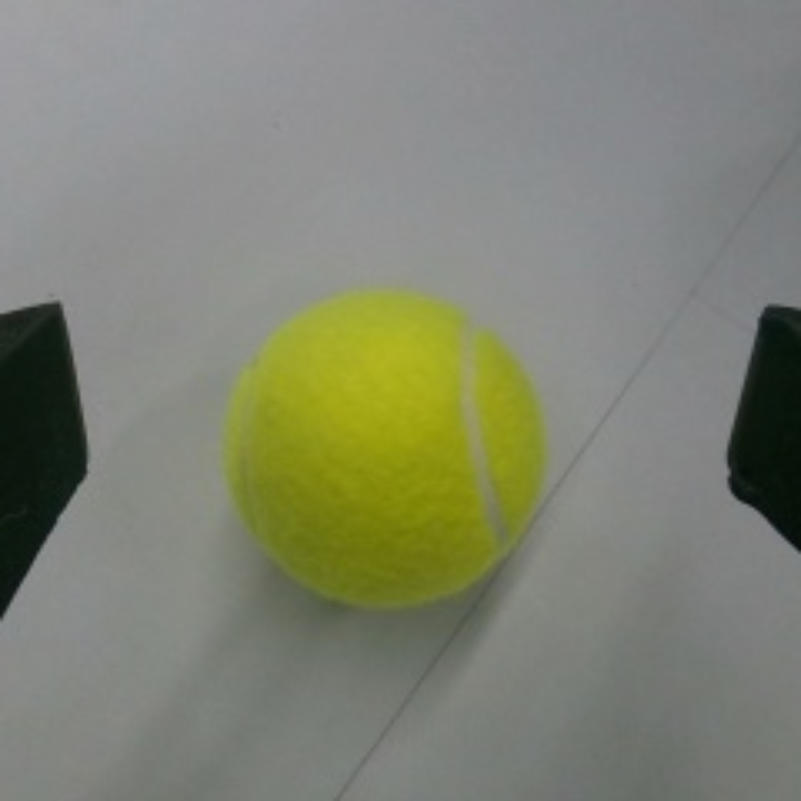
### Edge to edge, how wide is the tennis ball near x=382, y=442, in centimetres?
6.1cm

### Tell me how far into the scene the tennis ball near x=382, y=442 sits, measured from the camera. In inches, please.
4.9in

